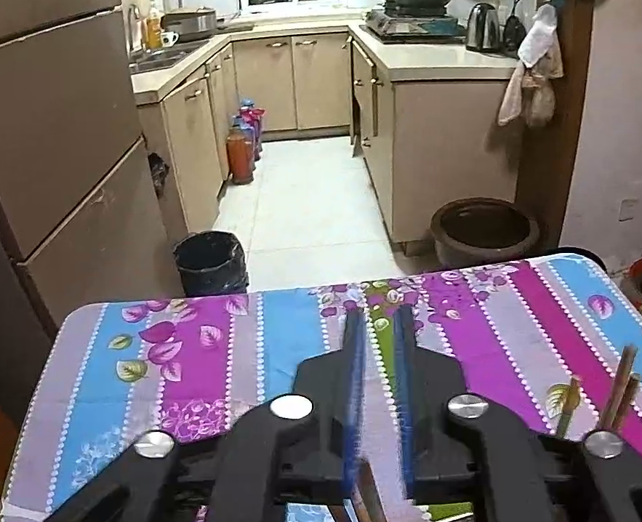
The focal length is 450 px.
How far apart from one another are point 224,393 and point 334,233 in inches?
63.82

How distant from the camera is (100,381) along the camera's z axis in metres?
0.472

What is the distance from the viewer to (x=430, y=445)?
0.075 m

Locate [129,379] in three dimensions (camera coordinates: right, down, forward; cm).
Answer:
(-22.2, 14.1, 47.4)

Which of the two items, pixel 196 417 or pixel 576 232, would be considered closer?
pixel 196 417

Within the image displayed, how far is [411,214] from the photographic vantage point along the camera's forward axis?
1.716 m

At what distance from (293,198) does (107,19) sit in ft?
5.177

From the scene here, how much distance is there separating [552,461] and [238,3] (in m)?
3.358

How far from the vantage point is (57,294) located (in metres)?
0.715

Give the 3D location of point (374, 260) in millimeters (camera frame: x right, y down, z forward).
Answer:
(221, -1, 1846)

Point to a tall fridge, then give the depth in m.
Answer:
(37, 56), 0.604 m

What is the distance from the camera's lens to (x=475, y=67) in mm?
1356

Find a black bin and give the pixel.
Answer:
(211, 263)

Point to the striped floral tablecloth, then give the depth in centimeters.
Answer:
[204, 361], 49.7 centimeters

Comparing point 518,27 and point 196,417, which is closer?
point 196,417

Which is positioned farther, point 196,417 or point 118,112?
point 118,112

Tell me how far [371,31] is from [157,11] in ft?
4.723

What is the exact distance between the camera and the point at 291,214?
2.204m

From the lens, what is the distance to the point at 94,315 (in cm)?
56.5

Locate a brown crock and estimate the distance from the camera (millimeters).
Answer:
(484,230), 1580 millimeters

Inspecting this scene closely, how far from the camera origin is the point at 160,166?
1.513m
